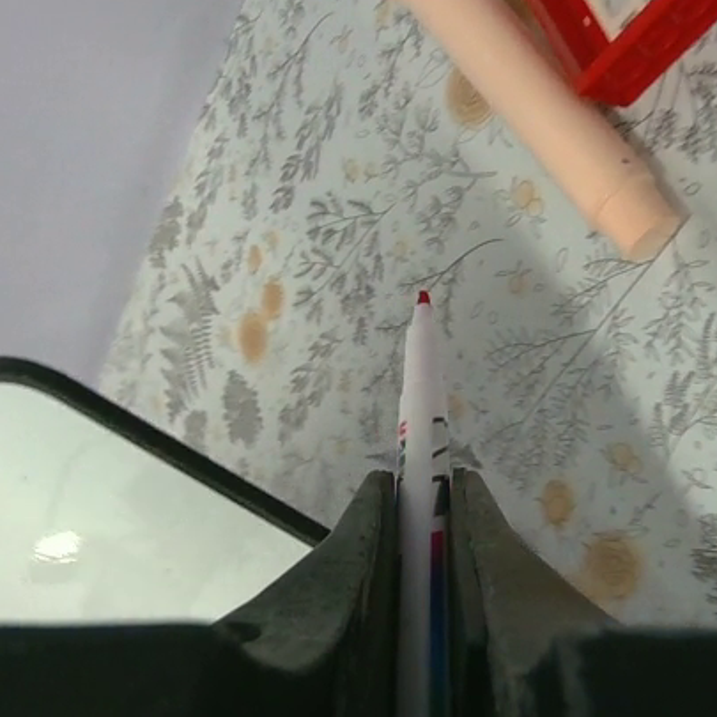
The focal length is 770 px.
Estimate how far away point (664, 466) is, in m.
0.319
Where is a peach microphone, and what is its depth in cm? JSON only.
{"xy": [480, 30], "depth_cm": 33.3}
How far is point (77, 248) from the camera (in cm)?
67.7
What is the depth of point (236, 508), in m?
0.207
